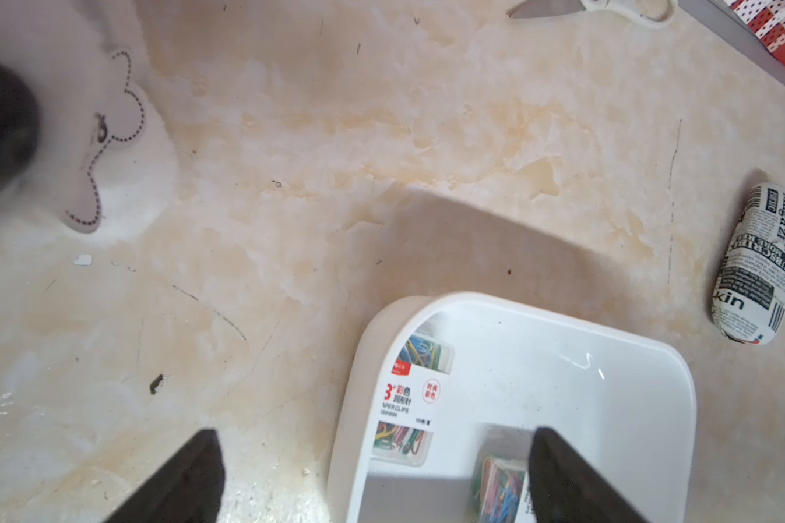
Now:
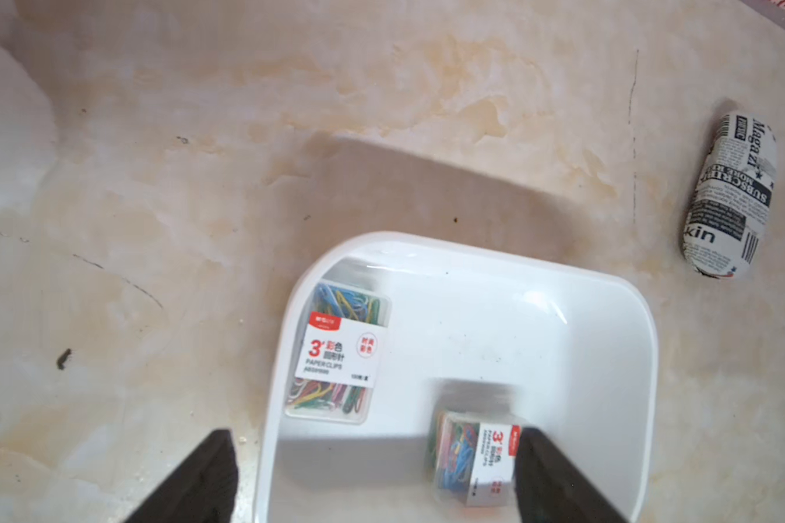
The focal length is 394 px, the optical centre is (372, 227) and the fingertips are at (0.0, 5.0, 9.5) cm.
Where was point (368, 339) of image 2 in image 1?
[432, 385]
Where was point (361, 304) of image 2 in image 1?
[425, 350]
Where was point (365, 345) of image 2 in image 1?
[429, 390]
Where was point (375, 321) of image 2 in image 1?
[437, 367]
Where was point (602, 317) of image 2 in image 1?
[644, 379]
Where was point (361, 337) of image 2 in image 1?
[427, 383]
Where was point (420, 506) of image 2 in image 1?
out of view
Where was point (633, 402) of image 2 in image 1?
[668, 461]
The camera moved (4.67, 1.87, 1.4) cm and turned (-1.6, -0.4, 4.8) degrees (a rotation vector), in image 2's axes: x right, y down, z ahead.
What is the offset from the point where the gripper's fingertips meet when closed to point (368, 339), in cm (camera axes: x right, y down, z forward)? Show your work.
Same point in image 1: (432, 385)
Lens distortion: small
With the camera's turn undone = (432, 385) rotated by (1.6, 0.4, -4.8) degrees = (447, 367)
Shift in x = 447 - 368 = 79 px
Pixels from centre = 447 - 372 = 75 px
Depth = (focal length · move right - pixels from centre · move ahead) / shift = (394 · 4.67 - 75 · 1.4) / 79 = (1839.98 - 105) / 79 = 1734.98 / 79 = 22.0 cm
Right of the camera ≈ -0.2 cm
Down from the camera ≈ 5.8 cm
From the fingertips = (right, down, depth) - fingertips = (-0.2, 5.8, 22.0) - (0.0, 5.0, 9.5) = (-0.2, 0.8, 12.5) cm
Between the fingers? no
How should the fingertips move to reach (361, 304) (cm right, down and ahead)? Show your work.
Same point in image 1: (425, 350)
Lens distortion: small
With the camera's turn undone = (425, 350) rotated by (1.6, 0.4, -4.8) degrees = (437, 333)
Shift in x = 437 - 361 = 76 px
Pixels from centre = 437 - 372 = 65 px
Depth = (focal length · move right - pixels from centre · move ahead) / shift = (394 · 4.67 - 65 · 1.4) / 76 = (1839.98 - 91) / 76 = 1748.98 / 76 = 23.0 cm
Right of the camera ≈ -0.7 cm
Down from the camera ≈ 4.2 cm
From the fingertips = (right, down, depth) - fingertips = (-0.7, 4.2, 23.0) - (0.0, 5.0, 9.5) = (-0.7, -0.8, 13.5) cm
Between the fingers? no
